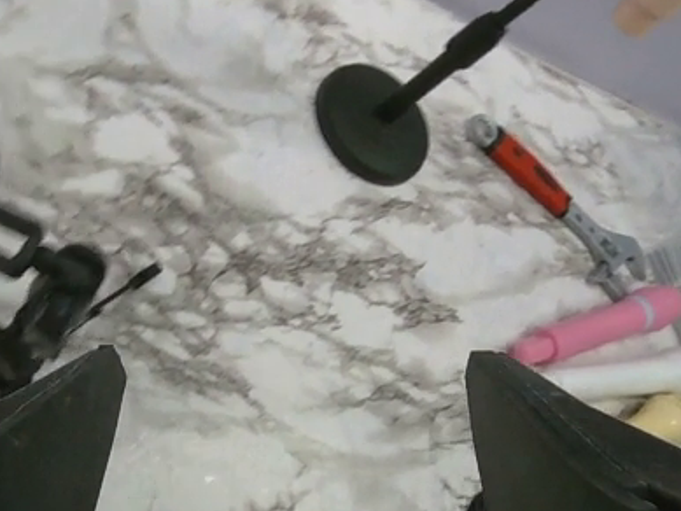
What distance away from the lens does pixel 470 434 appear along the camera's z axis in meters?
0.53

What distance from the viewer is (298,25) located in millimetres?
585

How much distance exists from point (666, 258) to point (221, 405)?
1.854 ft

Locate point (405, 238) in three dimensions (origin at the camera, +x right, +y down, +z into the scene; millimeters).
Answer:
(53, -13, 567)

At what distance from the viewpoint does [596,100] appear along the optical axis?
2.669 feet

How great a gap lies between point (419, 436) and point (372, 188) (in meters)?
0.20

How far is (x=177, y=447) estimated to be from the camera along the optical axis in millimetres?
406

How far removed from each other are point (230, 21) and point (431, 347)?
0.30m

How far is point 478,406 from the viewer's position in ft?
0.46

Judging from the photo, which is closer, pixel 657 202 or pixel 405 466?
pixel 405 466

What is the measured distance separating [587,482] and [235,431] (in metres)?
0.37

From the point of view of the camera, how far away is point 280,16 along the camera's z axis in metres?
0.58

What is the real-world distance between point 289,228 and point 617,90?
53.2cm

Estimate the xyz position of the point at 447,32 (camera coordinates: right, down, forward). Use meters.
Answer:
(0.107, -0.223, 0.697)

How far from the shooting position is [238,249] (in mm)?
477

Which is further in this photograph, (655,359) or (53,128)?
(655,359)

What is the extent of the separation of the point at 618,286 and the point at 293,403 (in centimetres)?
40.0

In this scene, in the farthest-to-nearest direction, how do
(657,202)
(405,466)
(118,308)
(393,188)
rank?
(657,202) > (393,188) > (405,466) > (118,308)

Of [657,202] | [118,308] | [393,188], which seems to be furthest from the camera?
[657,202]

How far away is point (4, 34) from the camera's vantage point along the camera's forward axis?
43.6 centimetres

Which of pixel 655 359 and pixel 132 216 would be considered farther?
pixel 655 359

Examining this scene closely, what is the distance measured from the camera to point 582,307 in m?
0.67

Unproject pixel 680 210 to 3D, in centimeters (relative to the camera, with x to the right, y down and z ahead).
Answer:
(41.1, -5.4, 83.5)
